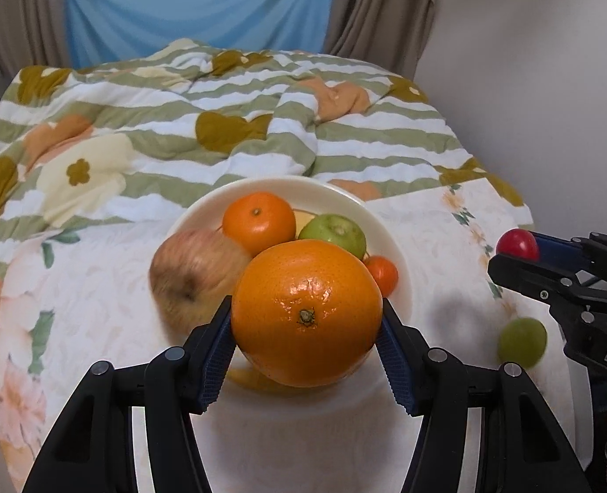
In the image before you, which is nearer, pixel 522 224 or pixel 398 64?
pixel 522 224

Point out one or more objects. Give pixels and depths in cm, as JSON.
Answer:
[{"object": "small orange fruit", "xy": [383, 274], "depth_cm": 19.6}, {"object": "mandarin", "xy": [259, 223], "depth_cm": 19.1}, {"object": "loose green fruit", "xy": [522, 348], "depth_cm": 17.3}, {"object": "apple", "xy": [190, 276], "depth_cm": 13.6}, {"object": "cream fruit bowl", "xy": [387, 238], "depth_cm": 22.2}]

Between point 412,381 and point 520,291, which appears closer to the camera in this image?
point 412,381

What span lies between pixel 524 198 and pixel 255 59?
3.385ft

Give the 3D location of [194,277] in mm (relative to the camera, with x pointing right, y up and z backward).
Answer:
(-58, -17, -136)

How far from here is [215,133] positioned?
529 millimetres

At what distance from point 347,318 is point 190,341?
54 mm

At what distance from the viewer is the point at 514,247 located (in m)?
0.110

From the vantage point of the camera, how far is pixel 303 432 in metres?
0.162

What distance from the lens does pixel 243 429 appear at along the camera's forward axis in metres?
0.157

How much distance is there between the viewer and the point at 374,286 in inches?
3.86

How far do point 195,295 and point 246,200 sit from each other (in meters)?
0.086

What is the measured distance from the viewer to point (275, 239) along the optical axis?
196 millimetres

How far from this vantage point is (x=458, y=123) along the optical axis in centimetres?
86.4

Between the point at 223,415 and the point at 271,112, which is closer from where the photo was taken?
the point at 223,415

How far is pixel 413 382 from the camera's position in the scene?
0.067m

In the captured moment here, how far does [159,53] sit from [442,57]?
1161 millimetres

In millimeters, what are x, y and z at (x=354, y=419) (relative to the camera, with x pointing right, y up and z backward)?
(38, -130, -171)
